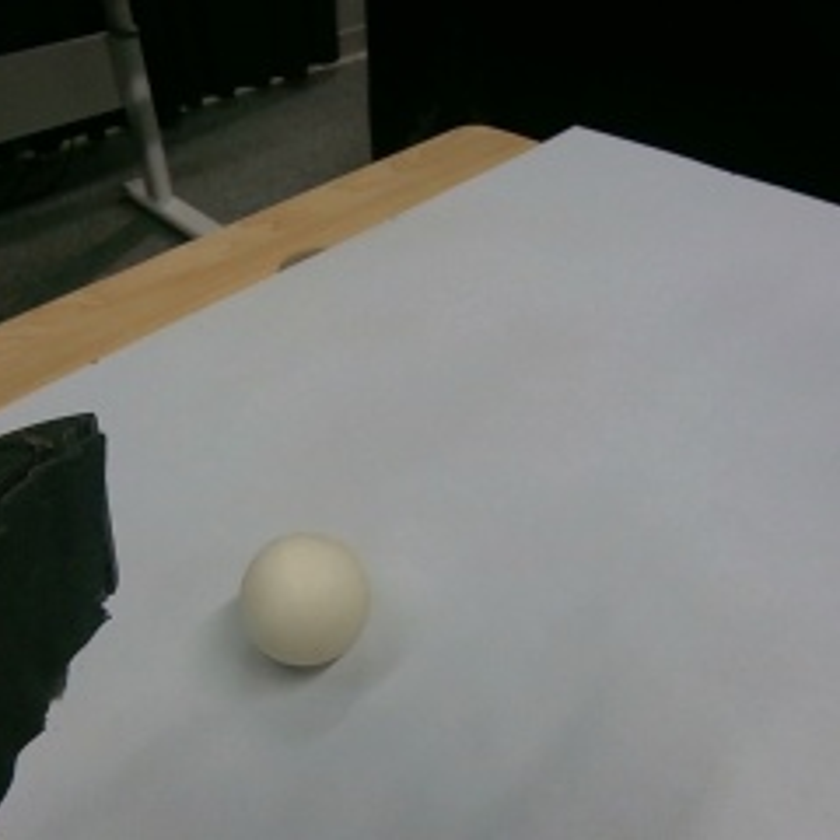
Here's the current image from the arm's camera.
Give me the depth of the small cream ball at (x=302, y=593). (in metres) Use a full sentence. Seen from the camera, the small cream ball at (x=302, y=593) lies at a depth of 0.218 m.
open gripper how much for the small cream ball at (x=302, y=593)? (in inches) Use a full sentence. From the image, the width of the small cream ball at (x=302, y=593) is estimated at 1.5 in.
